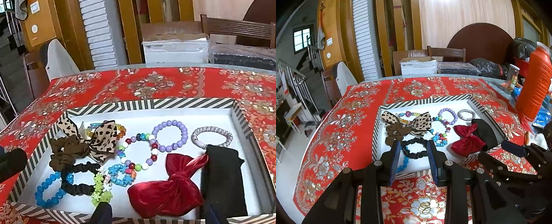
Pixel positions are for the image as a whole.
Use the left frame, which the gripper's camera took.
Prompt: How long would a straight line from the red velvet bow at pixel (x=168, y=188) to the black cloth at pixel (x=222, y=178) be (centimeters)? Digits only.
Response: 6.1

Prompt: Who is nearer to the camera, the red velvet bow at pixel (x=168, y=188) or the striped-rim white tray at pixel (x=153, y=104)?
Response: red velvet bow

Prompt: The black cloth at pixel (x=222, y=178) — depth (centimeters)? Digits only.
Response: 17.4

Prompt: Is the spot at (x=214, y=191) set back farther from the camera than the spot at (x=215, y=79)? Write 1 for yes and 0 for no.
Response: 0

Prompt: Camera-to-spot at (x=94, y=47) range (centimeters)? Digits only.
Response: 125.3

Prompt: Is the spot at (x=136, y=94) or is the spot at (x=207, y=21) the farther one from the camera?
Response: spot at (x=207, y=21)

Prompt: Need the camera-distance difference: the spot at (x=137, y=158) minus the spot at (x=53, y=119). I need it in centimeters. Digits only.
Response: -18.1

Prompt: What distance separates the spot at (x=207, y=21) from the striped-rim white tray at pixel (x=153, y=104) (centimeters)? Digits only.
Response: 73.4

